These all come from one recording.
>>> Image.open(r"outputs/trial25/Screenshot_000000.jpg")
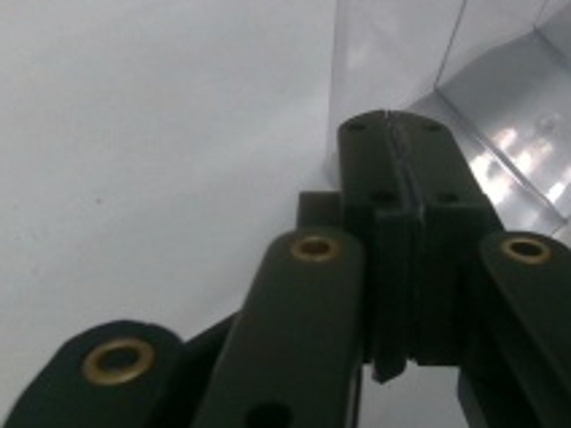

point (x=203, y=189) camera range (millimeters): 154
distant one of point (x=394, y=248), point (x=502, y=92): point (x=502, y=92)
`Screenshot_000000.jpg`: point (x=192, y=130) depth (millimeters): 162
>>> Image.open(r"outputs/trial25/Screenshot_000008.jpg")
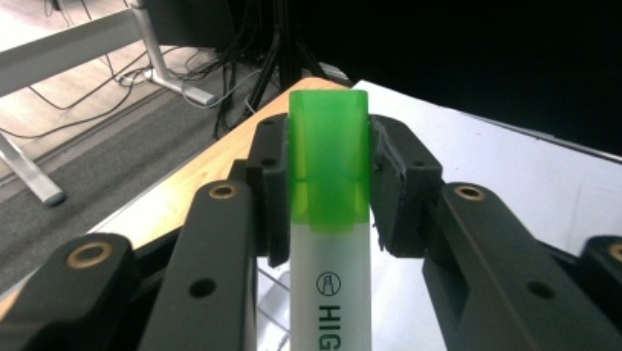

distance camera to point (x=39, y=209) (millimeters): 1159
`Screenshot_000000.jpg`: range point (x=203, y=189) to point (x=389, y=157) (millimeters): 65
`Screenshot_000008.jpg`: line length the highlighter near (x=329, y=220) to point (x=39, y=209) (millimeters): 1449
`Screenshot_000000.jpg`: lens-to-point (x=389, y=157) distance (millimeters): 102
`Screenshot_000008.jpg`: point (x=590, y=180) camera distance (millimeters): 366
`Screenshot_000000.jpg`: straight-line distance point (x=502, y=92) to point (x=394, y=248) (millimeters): 103
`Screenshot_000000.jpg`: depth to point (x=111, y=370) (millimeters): 65
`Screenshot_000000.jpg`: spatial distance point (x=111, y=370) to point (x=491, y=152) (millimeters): 128
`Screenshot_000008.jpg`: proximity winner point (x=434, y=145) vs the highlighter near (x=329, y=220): highlighter near (x=329, y=220)
